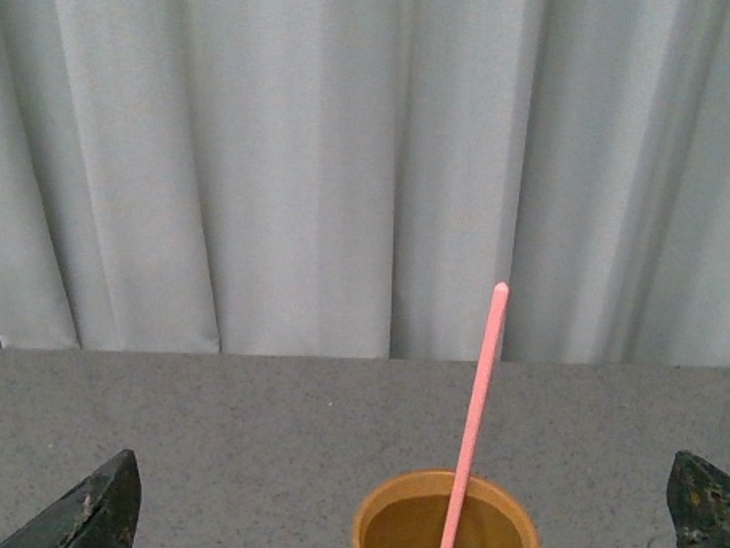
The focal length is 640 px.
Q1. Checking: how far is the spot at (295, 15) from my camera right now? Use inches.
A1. 19.7 in

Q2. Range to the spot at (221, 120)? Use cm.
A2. 55.2 cm

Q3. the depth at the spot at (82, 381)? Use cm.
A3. 58.5 cm

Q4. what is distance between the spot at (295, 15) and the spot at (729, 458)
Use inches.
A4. 19.3 in

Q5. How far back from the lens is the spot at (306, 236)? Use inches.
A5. 22.8 in

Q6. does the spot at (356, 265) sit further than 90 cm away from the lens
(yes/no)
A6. No

